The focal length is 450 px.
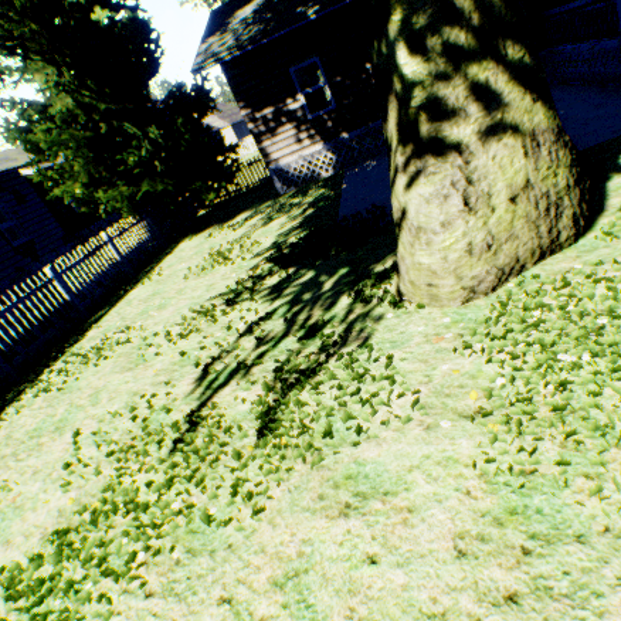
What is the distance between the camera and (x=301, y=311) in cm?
701

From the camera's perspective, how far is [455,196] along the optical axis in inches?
196

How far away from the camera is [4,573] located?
4.45 m

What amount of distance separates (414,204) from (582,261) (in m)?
1.99

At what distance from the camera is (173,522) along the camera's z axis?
392 cm

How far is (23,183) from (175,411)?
19.9m

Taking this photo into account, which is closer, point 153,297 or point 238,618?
point 238,618

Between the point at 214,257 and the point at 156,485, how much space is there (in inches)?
343

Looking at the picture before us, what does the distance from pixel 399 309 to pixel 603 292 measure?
7.59ft

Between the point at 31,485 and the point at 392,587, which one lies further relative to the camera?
the point at 31,485

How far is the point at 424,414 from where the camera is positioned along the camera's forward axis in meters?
3.80

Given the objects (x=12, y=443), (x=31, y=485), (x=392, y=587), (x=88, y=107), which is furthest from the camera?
(x=88, y=107)

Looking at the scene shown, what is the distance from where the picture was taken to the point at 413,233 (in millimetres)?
5274

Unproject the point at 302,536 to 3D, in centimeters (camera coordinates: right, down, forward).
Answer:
(-5, 168, 326)

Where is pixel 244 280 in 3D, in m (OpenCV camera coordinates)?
(-1.32, -0.60, 9.75)

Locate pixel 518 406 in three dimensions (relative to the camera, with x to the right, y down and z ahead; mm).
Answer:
(1647, 759, 3383)

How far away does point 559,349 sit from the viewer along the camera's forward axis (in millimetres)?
3718

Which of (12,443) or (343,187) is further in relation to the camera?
(343,187)

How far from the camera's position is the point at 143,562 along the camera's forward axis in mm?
3711

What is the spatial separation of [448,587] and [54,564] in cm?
360

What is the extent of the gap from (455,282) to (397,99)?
2.15 metres

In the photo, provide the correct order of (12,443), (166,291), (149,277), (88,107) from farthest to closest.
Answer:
(88,107) → (149,277) → (166,291) → (12,443)

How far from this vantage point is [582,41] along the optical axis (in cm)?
1228
